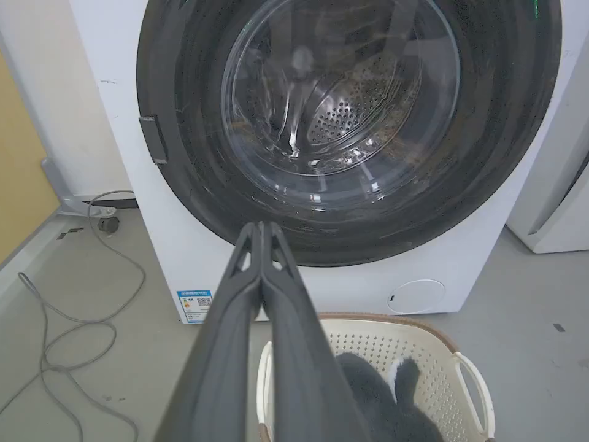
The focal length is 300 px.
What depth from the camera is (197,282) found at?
1.870 ft

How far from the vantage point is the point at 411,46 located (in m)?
0.381

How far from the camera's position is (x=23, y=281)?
78.9cm

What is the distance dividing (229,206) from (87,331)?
54.6 cm

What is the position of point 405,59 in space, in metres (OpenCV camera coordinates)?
(0.145, -0.210, 0.395)

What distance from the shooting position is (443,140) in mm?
422

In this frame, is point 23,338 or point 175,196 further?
point 23,338

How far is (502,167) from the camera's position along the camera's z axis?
0.412 meters

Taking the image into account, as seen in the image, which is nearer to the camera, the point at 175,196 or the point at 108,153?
the point at 175,196

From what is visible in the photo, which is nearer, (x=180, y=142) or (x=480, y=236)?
(x=180, y=142)

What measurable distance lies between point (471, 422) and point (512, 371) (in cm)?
27.1

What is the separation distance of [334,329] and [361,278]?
113 mm

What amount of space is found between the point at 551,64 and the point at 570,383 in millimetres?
588

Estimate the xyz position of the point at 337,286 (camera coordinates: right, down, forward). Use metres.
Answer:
(0.082, 0.129, 0.598)

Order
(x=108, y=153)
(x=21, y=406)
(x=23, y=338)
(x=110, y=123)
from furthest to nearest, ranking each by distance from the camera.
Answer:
1. (x=108, y=153)
2. (x=23, y=338)
3. (x=21, y=406)
4. (x=110, y=123)

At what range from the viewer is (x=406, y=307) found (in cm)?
65.6

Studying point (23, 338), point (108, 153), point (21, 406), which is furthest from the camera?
point (108, 153)

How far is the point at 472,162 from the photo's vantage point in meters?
0.413

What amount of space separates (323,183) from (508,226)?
0.738 meters

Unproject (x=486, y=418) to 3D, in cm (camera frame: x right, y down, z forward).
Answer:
(23.8, 24.5, 38.6)

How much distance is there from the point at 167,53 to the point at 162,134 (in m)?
0.093

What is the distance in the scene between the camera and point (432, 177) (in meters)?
0.435

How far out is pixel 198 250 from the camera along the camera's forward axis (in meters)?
0.518
